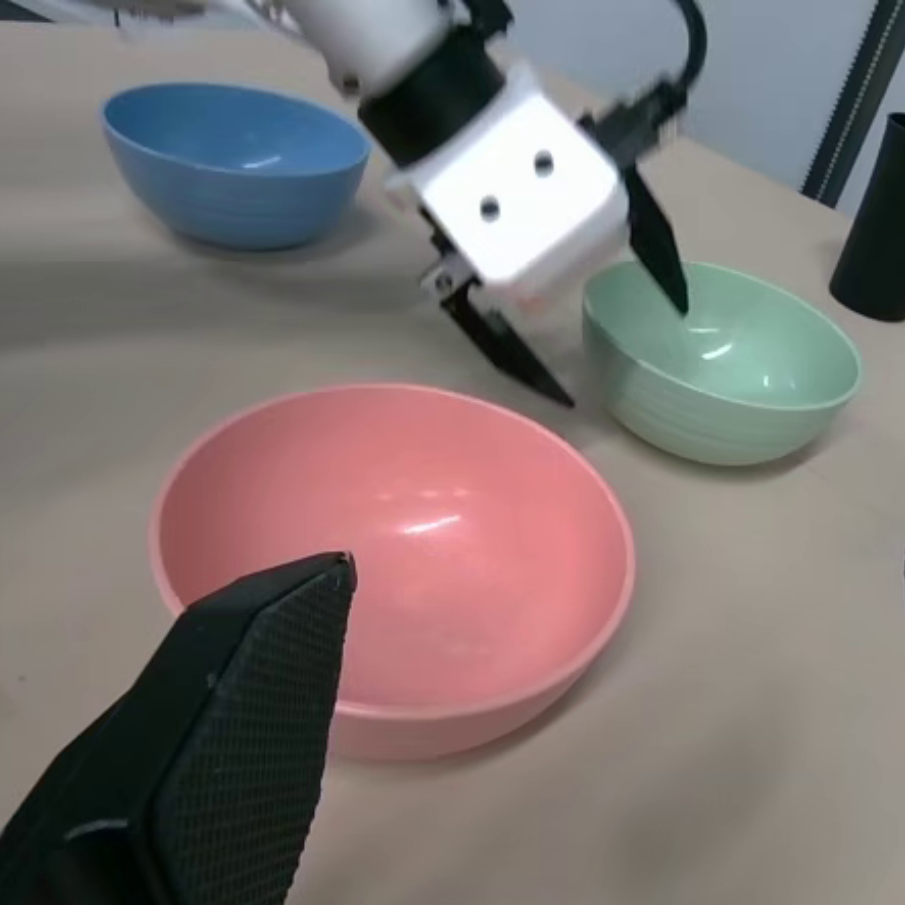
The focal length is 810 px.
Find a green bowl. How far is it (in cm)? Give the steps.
Location: (720, 366)
Edge pixels: (591, 361), (861, 368)
Size in pixels = √((861 - 591)² + (368 - 361)²) = 270 px
Actual size ≈ 12.3 cm
Depth = focal length · actual size / size in pixels = 810 · 12.3 / 270 = 36.9 cm
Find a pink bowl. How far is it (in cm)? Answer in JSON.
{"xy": [489, 540], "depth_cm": 28.3}
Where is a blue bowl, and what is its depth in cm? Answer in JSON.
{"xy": [225, 184], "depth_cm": 37.3}
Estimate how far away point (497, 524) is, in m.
0.284
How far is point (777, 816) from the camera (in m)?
0.237
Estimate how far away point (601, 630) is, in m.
0.207
